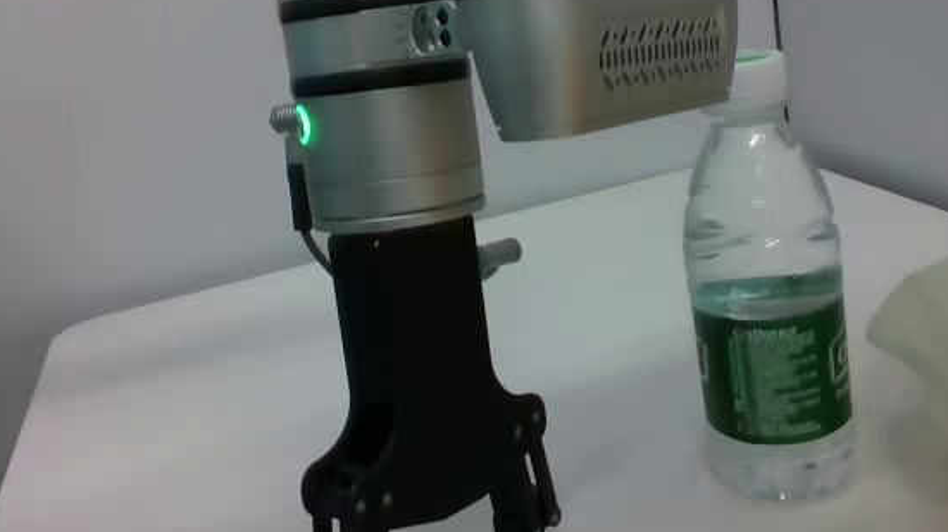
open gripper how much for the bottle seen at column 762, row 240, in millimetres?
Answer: 57
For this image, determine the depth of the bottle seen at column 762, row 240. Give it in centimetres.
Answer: 39.0
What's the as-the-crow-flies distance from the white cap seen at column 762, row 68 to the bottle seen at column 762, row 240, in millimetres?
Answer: 64
